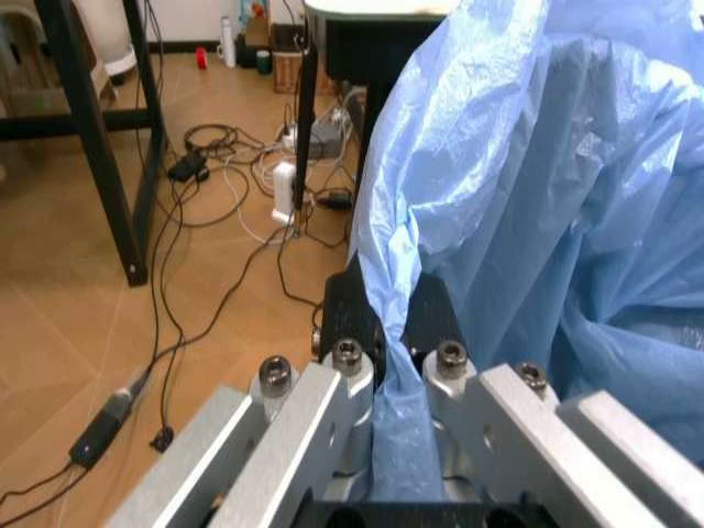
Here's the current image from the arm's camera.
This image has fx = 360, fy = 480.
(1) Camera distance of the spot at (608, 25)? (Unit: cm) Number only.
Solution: 13.6
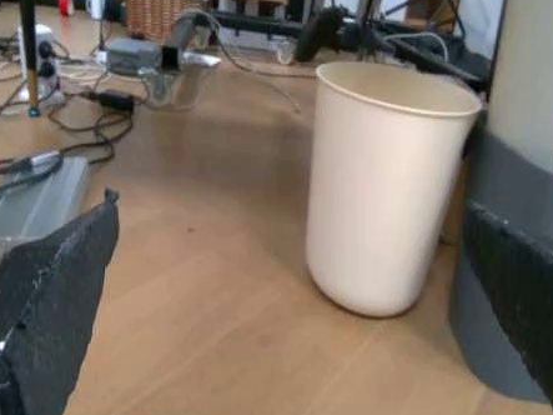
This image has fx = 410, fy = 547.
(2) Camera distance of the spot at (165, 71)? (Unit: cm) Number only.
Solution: 118.5
